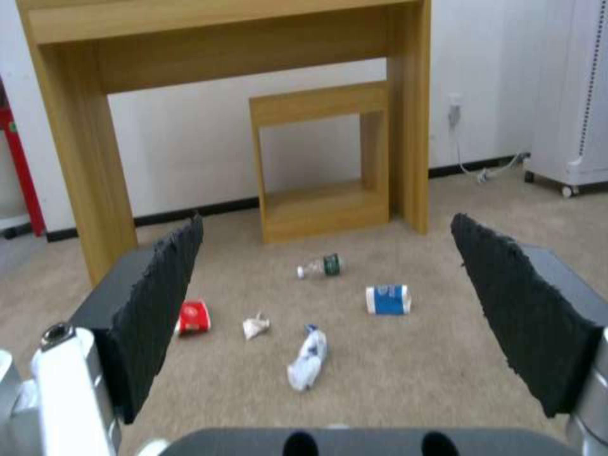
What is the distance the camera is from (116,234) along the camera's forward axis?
4.342ft

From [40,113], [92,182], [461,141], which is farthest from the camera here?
[461,141]

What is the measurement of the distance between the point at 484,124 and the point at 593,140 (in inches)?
22.62

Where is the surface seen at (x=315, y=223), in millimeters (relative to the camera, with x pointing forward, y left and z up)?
(1359, -47, 14)

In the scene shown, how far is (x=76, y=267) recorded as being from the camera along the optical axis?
1.377m

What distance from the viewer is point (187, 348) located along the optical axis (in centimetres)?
84.9

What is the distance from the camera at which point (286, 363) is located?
29.90 inches

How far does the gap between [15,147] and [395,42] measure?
2081mm

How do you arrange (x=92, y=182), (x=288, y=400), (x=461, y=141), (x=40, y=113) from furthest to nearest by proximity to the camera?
(x=461, y=141) → (x=40, y=113) → (x=92, y=182) → (x=288, y=400)

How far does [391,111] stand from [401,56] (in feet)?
0.663

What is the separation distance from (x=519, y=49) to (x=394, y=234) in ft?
4.203

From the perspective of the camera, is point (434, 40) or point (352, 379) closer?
point (352, 379)

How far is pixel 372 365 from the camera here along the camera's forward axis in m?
0.726

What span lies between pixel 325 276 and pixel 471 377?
52.2 centimetres

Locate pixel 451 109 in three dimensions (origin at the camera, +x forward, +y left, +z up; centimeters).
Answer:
(180.7, -88.4, 53.2)

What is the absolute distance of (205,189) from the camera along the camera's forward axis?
1745 millimetres

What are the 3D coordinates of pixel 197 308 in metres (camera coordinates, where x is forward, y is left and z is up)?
(0.950, 0.335, -0.189)

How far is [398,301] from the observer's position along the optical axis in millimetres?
852

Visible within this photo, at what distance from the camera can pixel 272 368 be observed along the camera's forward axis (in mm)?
753

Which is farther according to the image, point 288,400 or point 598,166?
point 598,166

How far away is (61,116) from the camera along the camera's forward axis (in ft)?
3.359

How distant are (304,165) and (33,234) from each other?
1694mm

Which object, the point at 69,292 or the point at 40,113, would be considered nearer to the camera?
the point at 69,292
